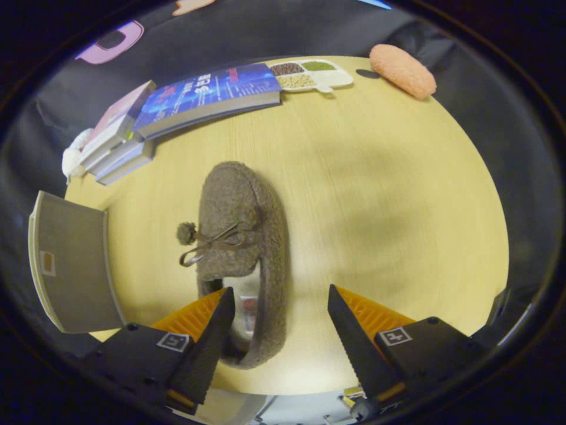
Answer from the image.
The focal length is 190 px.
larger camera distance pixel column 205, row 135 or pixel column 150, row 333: pixel column 205, row 135
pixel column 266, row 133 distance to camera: 27 cm
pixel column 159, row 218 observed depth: 25 cm
